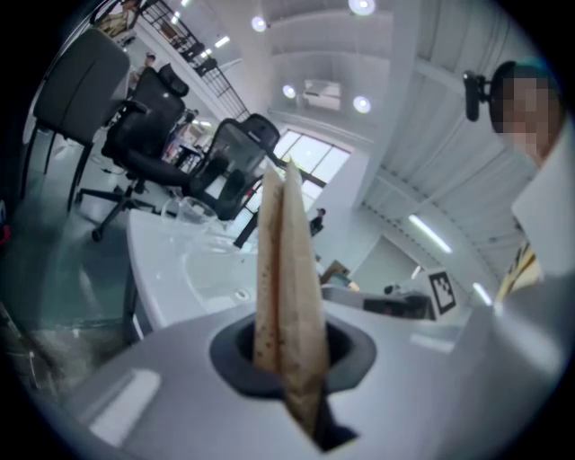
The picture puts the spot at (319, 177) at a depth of 4.71 metres.
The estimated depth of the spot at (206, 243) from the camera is 0.35 metres.
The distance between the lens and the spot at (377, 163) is 1.85 metres.
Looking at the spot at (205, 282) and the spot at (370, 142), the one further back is the spot at (370, 142).
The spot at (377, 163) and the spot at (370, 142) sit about 2.91 metres from each other.
